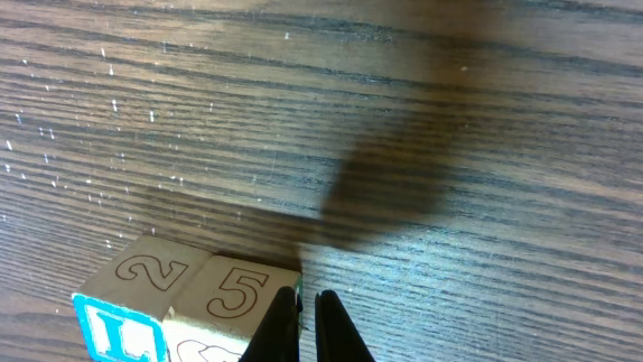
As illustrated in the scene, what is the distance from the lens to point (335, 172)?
3.89 inches

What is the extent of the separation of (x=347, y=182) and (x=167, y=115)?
0.056 m

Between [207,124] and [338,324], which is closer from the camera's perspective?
[338,324]

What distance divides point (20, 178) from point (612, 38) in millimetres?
183

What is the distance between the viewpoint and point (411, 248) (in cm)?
10.3

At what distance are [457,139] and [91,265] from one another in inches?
5.73

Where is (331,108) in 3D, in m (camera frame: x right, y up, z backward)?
(0.002, 0.018, -0.091)

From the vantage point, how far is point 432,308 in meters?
0.111

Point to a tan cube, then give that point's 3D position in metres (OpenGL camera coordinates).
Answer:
(229, 294), at (-0.027, -0.033, -0.106)

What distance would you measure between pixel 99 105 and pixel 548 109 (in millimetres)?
122

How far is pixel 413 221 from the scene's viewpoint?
99mm

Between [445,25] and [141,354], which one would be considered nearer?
[445,25]

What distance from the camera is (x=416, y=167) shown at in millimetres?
92

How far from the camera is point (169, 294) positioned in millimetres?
105

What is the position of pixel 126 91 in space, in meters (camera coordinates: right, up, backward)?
(-0.057, 0.026, -0.105)

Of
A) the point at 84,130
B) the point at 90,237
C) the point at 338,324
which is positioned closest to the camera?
the point at 338,324

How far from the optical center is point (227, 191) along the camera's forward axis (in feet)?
0.364

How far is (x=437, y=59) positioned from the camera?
0.080 metres
